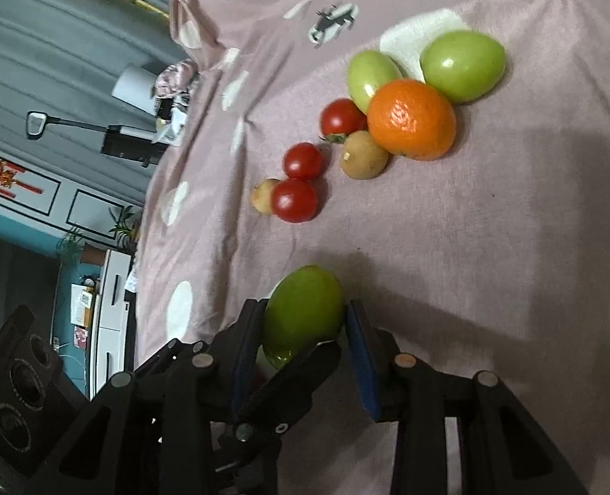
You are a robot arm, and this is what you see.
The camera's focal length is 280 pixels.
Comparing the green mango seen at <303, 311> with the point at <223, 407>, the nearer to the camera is the point at <223, 407>.
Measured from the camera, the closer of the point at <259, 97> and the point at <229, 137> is the point at <259, 97>.
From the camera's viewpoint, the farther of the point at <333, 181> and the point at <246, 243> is the point at <246, 243>.
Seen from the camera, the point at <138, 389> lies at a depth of 0.064 m.
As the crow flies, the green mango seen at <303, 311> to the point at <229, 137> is 0.263 m.
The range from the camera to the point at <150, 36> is 0.722 m.
